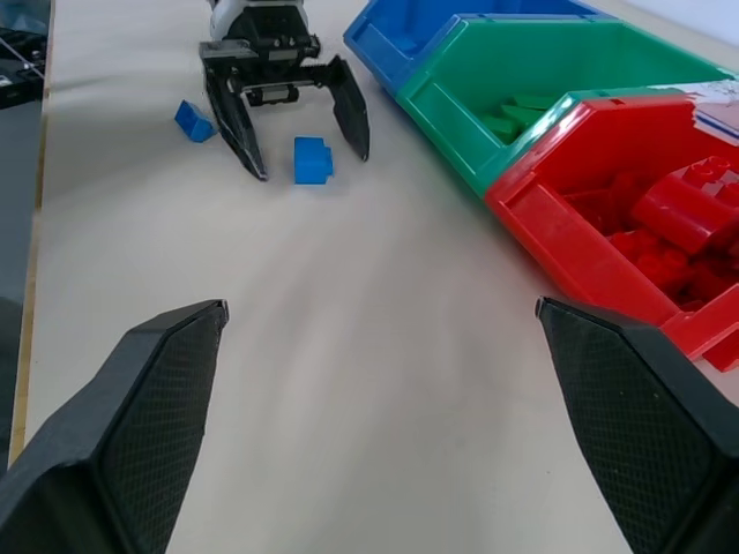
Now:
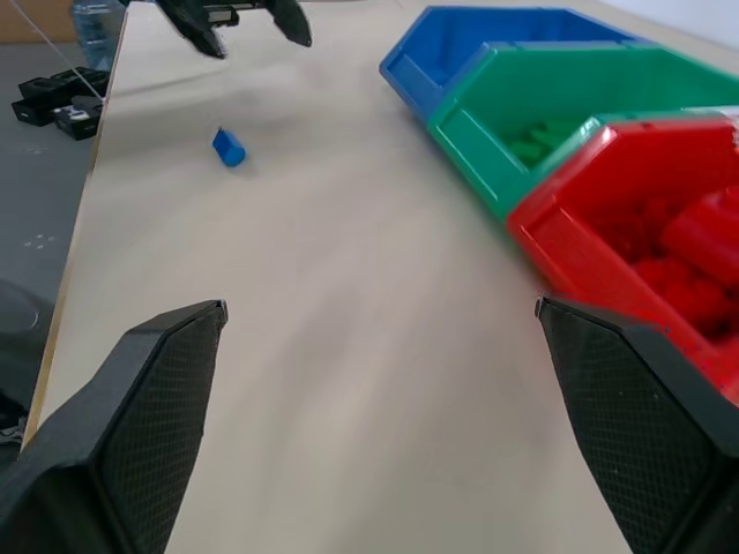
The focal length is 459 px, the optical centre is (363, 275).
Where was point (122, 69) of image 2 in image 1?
[65, 34]
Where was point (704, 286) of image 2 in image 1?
[671, 256]
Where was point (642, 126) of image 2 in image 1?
[613, 103]
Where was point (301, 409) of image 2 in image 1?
[298, 390]
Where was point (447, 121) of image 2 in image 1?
[418, 94]
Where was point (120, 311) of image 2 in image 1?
[97, 298]
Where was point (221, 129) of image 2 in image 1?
[184, 102]
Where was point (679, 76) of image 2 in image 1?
[639, 52]
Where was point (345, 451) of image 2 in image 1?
[345, 429]
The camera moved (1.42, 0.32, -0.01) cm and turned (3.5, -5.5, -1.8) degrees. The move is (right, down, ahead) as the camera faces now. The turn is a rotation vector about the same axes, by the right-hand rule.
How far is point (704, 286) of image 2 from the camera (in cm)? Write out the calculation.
In image 1: (671, 256)
Lens distortion: small
With the camera's turn undone = (671, 256) rotated by (-3.5, 5.5, 1.8) degrees = (740, 295)
Disparity in x = 740 − 704 = 36 px
Pixels from centre = 740 − 363 = 377 px
Depth = (focal length × move right − pixels from centre × move ahead) ÷ disparity = (459 × 1.42 − 377 × (-0.01)) ÷ 36 = (651.78 − (-3.77)) ÷ 36 = 655.55 ÷ 36 = 18.2 cm
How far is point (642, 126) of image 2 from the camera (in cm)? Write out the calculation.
In image 1: (613, 103)
Lens distortion: small
With the camera's turn undone = (613, 103) rotated by (-3.5, 5.5, 1.8) degrees = (673, 134)
Disparity in x = 673 − 642 = 31 px
Pixels from centre = 673 − 363 = 310 px
Depth = (focal length × move right − pixels from centre × move ahead) ÷ disparity = (459 × 1.42 − 310 × (-0.01)) ÷ 31 = (651.78 − (-3.1)) ÷ 31 = 654.88 ÷ 31 = 21.1 cm
